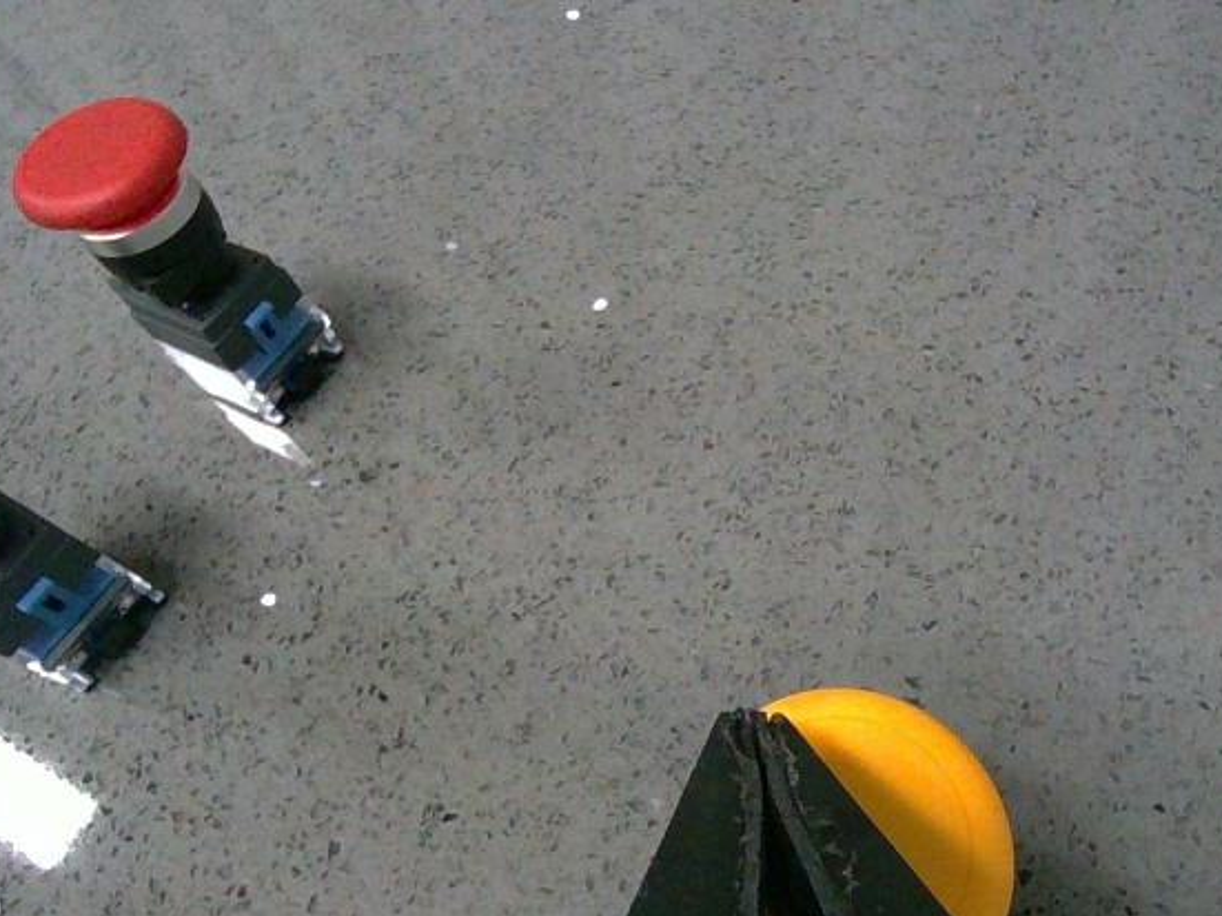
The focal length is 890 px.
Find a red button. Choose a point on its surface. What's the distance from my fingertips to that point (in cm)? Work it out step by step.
Where the fingertips would meet: pixel (717, 740), depth ≈ 10.0 cm
Red button: pixel (98, 171), depth ≈ 18.8 cm
Ahead = object depth - fingertip depth = 18.8 - 10.0 = 8.8 cm
Right of the fingertips ≈ -12.6 cm
Down from the fingertips ≈ -10.2 cm
Distance = √(ahead² + right² + down²) = √(8.8² + (-12.6)² + (-10.2)²) = 18.4 cm
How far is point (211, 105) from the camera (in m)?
0.33
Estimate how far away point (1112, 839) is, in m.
0.17
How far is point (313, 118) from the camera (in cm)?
31.4
